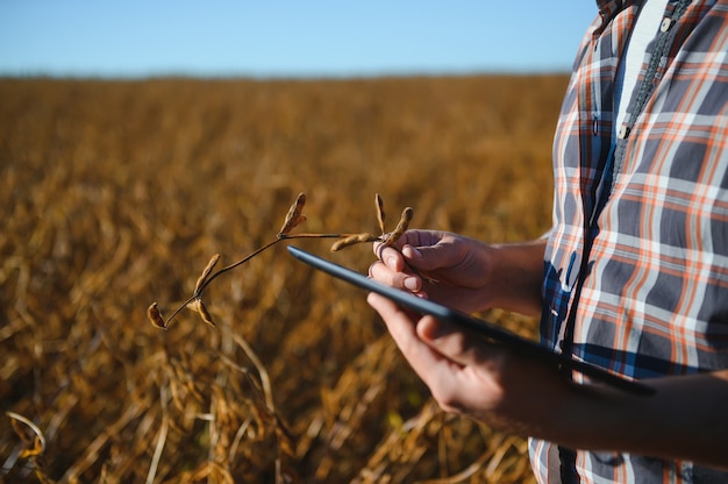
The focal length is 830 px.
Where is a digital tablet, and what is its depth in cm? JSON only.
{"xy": [470, 322], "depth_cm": 47.1}
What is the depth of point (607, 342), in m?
0.613
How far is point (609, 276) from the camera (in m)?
0.617
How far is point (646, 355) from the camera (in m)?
0.590
